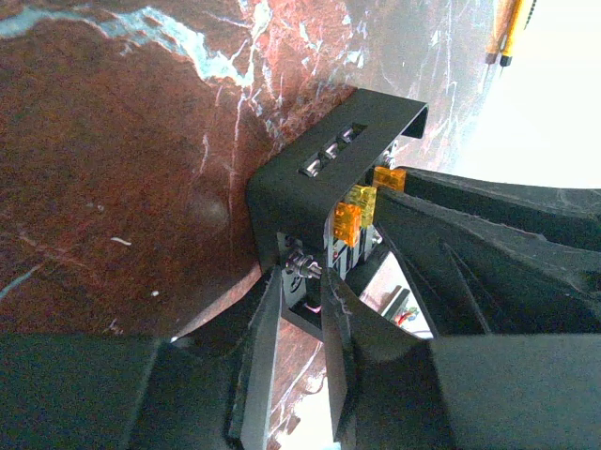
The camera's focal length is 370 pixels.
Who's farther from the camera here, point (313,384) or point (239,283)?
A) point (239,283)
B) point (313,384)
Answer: B
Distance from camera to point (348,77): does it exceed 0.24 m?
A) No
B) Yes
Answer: A
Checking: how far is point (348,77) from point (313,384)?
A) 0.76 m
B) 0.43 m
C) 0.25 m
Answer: C
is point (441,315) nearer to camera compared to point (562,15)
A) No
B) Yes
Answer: B
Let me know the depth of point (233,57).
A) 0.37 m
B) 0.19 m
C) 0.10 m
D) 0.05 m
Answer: C
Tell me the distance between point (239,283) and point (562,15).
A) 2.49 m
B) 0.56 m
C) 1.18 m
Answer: B
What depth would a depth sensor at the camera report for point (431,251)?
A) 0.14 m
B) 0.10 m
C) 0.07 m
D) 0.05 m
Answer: A
